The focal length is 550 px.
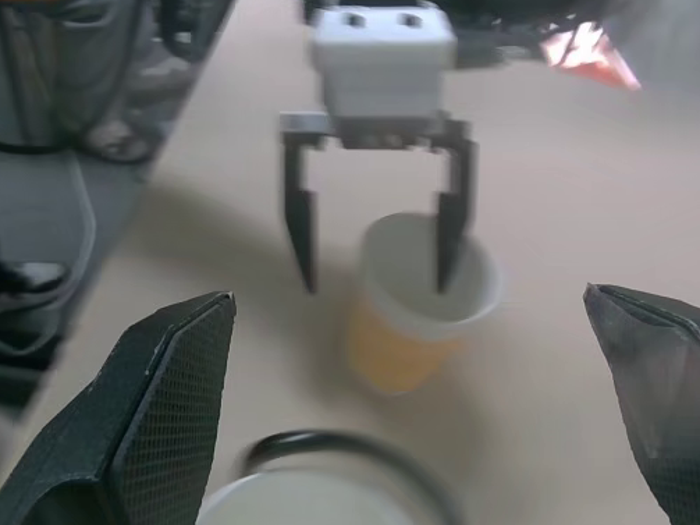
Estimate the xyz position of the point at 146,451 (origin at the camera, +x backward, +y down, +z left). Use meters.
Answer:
(-0.064, 0.022, 0.024)

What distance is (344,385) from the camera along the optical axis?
31.0 cm

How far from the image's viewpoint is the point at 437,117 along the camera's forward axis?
0.732 feet

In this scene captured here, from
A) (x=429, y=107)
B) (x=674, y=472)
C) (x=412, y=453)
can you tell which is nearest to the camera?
(x=674, y=472)

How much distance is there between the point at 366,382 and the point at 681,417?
0.815 ft

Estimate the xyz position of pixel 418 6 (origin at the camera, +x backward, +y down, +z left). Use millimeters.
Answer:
(-213, -100, -27)

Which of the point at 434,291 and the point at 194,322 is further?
the point at 434,291

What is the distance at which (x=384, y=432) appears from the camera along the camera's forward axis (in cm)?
29.6

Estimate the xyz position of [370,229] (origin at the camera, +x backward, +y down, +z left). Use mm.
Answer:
(-277, -17, -11)

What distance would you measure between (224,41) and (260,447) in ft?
1.325

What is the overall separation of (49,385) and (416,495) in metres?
0.193

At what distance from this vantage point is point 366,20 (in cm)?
19.7

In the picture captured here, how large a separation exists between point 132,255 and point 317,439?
0.163m

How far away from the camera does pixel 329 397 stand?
303 mm

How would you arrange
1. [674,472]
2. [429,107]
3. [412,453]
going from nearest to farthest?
[674,472] < [429,107] < [412,453]

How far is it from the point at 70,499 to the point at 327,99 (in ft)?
0.586

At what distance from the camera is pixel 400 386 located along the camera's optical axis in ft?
1.011

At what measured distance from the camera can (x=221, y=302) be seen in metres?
0.096

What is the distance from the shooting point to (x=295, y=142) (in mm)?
247

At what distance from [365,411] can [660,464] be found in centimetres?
23.4

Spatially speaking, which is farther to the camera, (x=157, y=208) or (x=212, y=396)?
(x=157, y=208)

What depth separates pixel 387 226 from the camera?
11.03 inches
